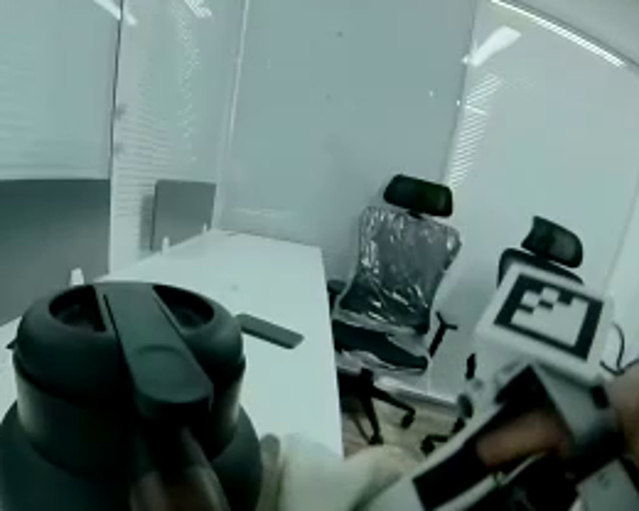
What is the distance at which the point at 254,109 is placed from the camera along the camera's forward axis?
2.161m

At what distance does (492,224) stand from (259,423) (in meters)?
2.202

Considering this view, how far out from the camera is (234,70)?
206.1cm

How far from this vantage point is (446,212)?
2153 mm

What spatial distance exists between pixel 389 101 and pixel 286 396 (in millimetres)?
2045

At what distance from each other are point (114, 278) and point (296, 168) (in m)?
1.481

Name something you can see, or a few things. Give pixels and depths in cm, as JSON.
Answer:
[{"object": "dark rounded kettle", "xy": [72, 450], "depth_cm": 8.8}]

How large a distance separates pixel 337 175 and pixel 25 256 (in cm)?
183.0

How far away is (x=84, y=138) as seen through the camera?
77.9 centimetres

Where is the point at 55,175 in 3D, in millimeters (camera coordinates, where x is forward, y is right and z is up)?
(681, -520, 208)

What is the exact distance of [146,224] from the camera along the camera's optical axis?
3.775 feet

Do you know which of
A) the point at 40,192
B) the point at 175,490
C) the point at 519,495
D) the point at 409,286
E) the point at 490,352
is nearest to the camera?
the point at 175,490

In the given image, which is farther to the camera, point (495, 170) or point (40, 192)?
point (495, 170)

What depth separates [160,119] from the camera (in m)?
1.180

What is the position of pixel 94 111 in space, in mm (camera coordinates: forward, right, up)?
(804, -485, 375)

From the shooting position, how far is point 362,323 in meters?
2.072

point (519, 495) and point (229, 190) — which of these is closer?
point (519, 495)

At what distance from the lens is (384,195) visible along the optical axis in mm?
2225
